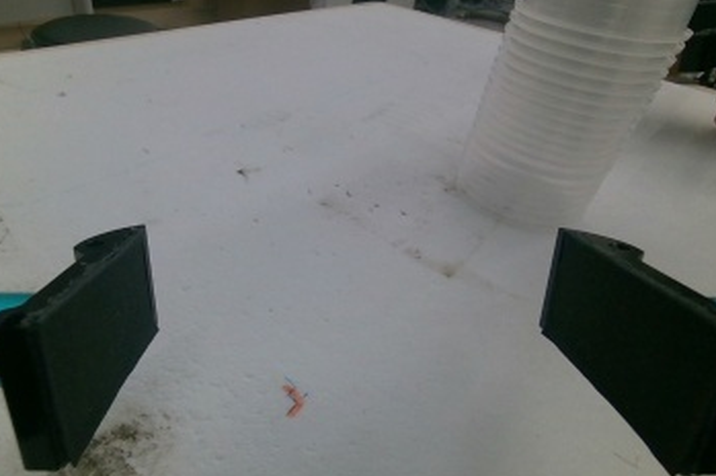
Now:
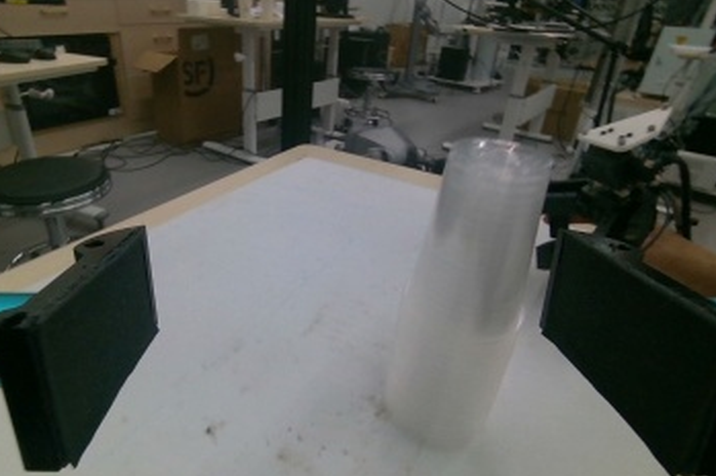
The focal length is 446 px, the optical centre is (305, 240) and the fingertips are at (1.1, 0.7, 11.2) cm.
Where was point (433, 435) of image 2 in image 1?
[514, 217]
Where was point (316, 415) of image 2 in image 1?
[372, 180]
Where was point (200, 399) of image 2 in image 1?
[234, 148]
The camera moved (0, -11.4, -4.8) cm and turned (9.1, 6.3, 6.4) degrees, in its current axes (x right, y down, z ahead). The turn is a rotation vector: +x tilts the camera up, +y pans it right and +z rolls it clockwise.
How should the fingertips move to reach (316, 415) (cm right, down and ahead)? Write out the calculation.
Match in image 1: (372, 180)
Lens distortion: small
Without the rotation = (372, 180) rotated by (-9.1, -6.3, -6.4) degrees = (319, 247)
Disparity in y = 247 - 415 = -168 px
Pixels from centre = 247 - 240 = 7 px
Depth = (focal length * move down - pixels from centre * move ahead) / disparity = (446 * (-11.4) - 7 * (-4.8)) / (-168) = (-5084.4 - (-33.6)) / (-168) = -5050.8 / (-168) = 30.1 cm
Right of the camera = (x - centre x) * depth / focal length = (316 - 305) * 30.1 / 446 = 0.7 cm
Down from the camera = (y - centre y) * depth / focal length = (415 - 240) * 30.1 / 446 = 11.8 cm
Offset = (right, down, depth) - fingertips = (0.7, 11.8, 30.1) - (1.1, 0.7, 11.2) = (-0.4, 11.1, 18.9) cm
Between the fingers? no
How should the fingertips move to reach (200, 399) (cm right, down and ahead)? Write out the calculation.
Match in image 1: (234, 148)
Lens distortion: small
Without the rotation = (234, 148) rotated by (-9.1, -6.3, -6.4) degrees = (178, 230)
Disparity in y = 230 - 399 = -169 px
Pixels from centre = 230 - 240 = -10 px
Depth = (focal length * move down - pixels from centre * move ahead) / disparity = (446 * (-11.4) - (-10) * (-4.8)) / (-169) = (-5084.4 - 48) / (-169) = -5132.4 / (-169) = 30.4 cm
Right of the camera ~ -7.3 cm
Down from the camera ~ 10.9 cm
Offset = (right, down, depth) - fingertips = (-7.3, 10.9, 30.4) - (1.1, 0.7, 11.2) = (-8.4, 10.2, 19.2) cm
Between the fingers? no
